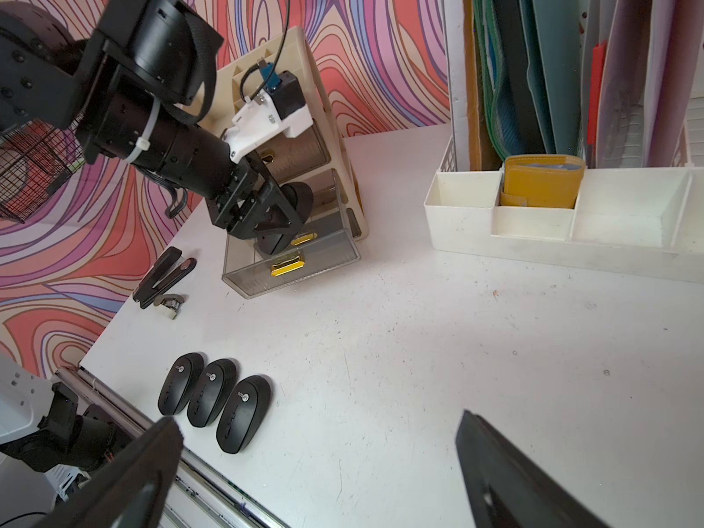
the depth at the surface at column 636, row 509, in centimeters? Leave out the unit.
27.7

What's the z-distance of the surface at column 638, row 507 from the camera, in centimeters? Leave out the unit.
27.8

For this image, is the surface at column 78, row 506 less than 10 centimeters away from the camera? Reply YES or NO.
YES

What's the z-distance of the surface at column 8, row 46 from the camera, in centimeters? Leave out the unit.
16.2

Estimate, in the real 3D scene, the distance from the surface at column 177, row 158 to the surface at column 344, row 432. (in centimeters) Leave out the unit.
34.5

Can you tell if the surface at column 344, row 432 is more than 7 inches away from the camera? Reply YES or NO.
YES

